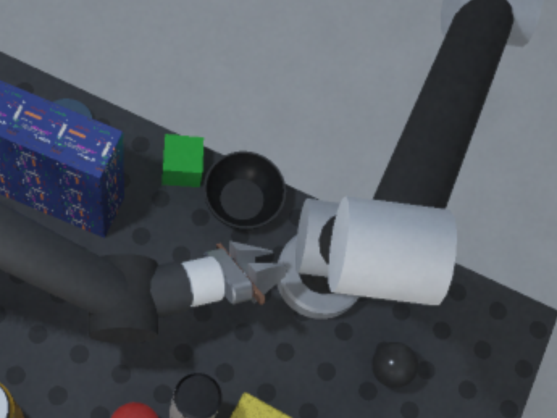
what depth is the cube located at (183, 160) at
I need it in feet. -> 4.1
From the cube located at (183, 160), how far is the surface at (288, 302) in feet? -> 0.7
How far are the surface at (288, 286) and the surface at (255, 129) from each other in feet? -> 3.9
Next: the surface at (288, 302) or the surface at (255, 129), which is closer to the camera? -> surface at (288, 302)
